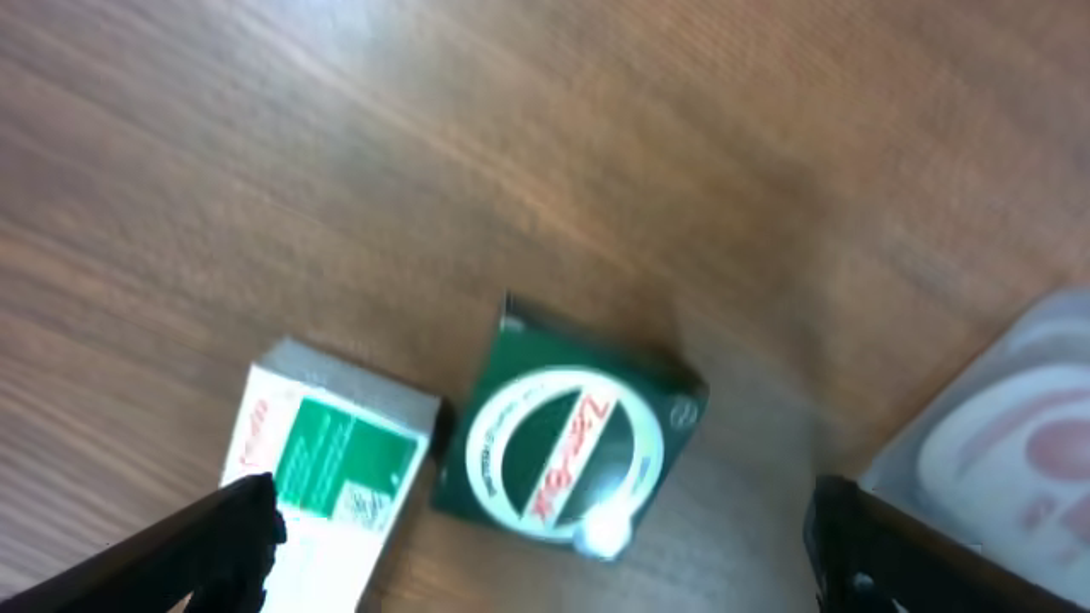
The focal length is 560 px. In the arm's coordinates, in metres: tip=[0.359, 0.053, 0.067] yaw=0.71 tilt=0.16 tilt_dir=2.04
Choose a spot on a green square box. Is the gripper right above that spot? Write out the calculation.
Green square box: pixel (567, 446)
Where the gripper would land: (534, 374)
Gap right in the picture ≈ 0.010 m
Gap up in the picture ≈ -0.023 m
Picture right, in the arm's axes = (cos(yaw), sin(yaw)) = (cos(0.71), sin(0.71)) = (0.758, 0.652)
Picture up, in the arm's axes = (-sin(yaw), cos(yaw)) = (-0.652, 0.758)
Move = gap right · picture right + gap up · picture up = 0.010 · (0.758, 0.652) + (-0.023) · (-0.652, 0.758) = (0.023, -0.011) m
Goal = tip + move = (0.359, 0.053) + (0.023, -0.011) = (0.382, 0.042) m
Distance to move = √(0.023² + (-0.011)²) = 0.025 m
Lined up (within 0.02 m)? 0.025 ≥ 0.02, so no
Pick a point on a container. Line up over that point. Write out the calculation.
Container: pixel (1005, 460)
Where the gripper would land: (534, 374)
Gap right in the picture ≈ 0.129 m
Gap up in the picture ≈ -0.023 m
Picture right, in the arm's axes = (cos(yaw), sin(yaw)) = (cos(0.71), sin(0.71)) = (0.758, 0.652)
Picture up, in the arm's axes = (-sin(yaw), cos(yaw)) = (-0.652, 0.758)
Move = gap right · picture right + gap up · picture up = 0.129 · (0.758, 0.652) + (-0.023) · (-0.652, 0.758) = (0.113, 0.067) m
Goal = tip + move = (0.359, 0.053) + (0.113, 0.067) = (0.472, 0.120) m
Distance to move = √(0.113² + 0.067²) = 0.131 m
Lined up already (within 0.02 m)? 0.131 ≥ 0.02, so no
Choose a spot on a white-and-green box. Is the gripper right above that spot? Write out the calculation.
White-and-green box: pixel (327, 460)
Where the gripper would land: (534, 374)
Gap right in the picture ≈ -0.057 m
Gap up in the picture ≈ -0.026 m
Picture right, in the arm's axes = (cos(yaw), sin(yaw)) = (cos(0.71), sin(0.71)) = (0.758, 0.652)
Picture up, in the arm's axes = (-sin(yaw), cos(yaw)) = (-0.652, 0.758)
Move = gap right · picture right + gap up · picture up = -0.057 · (0.758, 0.652) + (-0.026) · (-0.652, 0.758) = (-0.026, -0.057) m
Goal = tip + move = (0.359, 0.053) + (-0.026, -0.057) = (0.333, -0.004) m
Distance to move = √((-0.026)² + (-0.057)²) = 0.063 m
Lined up (within 0.02 m)? 0.063 ≥ 0.02, so no
